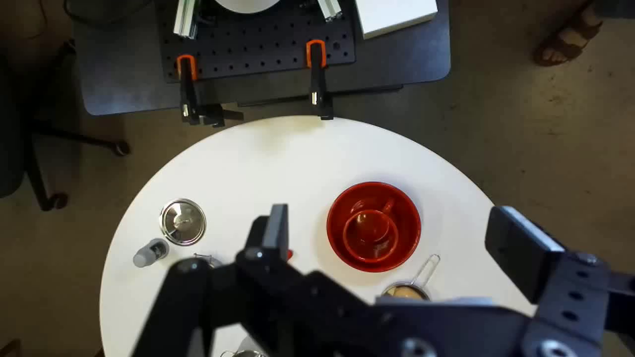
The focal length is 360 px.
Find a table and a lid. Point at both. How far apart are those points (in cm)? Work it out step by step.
Table: at (237, 163), depth ≈ 71.4 cm
Lid: at (183, 222), depth ≈ 74.8 cm
Difference across the image ≈ 16.9 cm
Depth difference = 74.8 - 71.4 = 3.4 cm
Straight-line distance = √(difference across the image² + depth difference²) = √(16.9² + 3.4²) = 17.2 cm
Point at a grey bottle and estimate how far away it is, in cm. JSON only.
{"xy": [151, 253], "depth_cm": 71.7}
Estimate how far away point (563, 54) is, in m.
1.209
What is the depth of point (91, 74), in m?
0.626
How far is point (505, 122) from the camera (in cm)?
134.2
